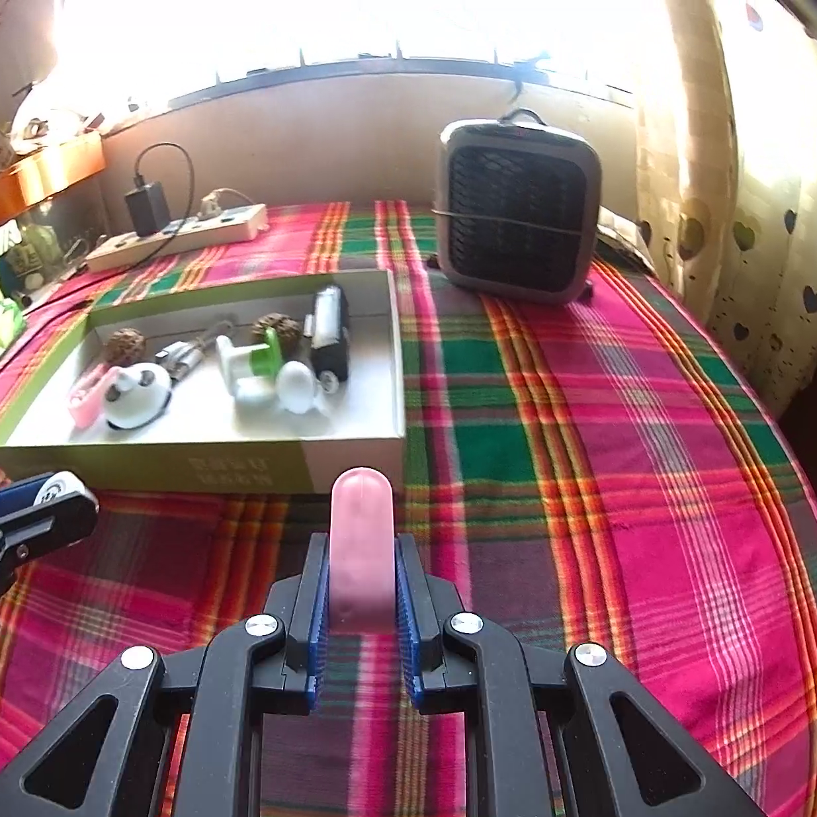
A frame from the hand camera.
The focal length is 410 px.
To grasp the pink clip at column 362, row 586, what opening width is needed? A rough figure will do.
2 centimetres.

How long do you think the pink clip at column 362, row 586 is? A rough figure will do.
5 centimetres.

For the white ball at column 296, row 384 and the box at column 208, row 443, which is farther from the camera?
The white ball.

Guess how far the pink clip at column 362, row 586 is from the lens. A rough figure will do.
10 centimetres.

